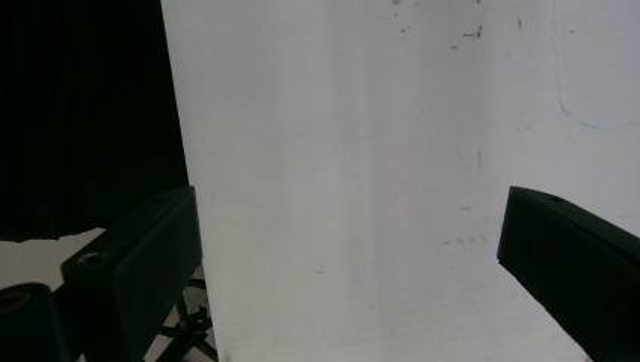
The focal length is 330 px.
[request] How far into the scene is the spot at pixel (x=254, y=312), counting from the camera?
[A] 11.1 inches [B] 5.6 inches
[reply] A
[request] Tell me the distance between the spot at pixel (x=207, y=141) and the spot at pixel (x=129, y=147).
[A] 3.0 inches [B] 4.3 inches [C] 6.2 inches [D] 2.0 inches
[reply] C
[request] Compared to the spot at pixel (x=207, y=141), how much farther from the lens is the spot at pixel (x=94, y=187)?
[A] 1.2 inches [B] 4.1 inches [C] 2.2 inches [D] 0.6 inches
[reply] B
[request] How far is the spot at pixel (x=495, y=306) away from the spot at pixel (x=361, y=275)?
[A] 9.0 inches [B] 4.5 inches
[reply] B
[request] If I'm looking through this camera, how far away is the spot at pixel (x=521, y=233)?
[A] 7.2 inches [B] 3.5 inches
[reply] B
[request] Is the spot at pixel (x=129, y=147) or the spot at pixel (x=361, y=275) the nearer one?
[A] the spot at pixel (x=129, y=147) [B] the spot at pixel (x=361, y=275)
[reply] B
[request] How far off is the spot at pixel (x=495, y=306) from whoever took this picture?
[A] 4.8 inches [B] 7.2 inches [C] 3.2 inches [D] 10.7 inches
[reply] D
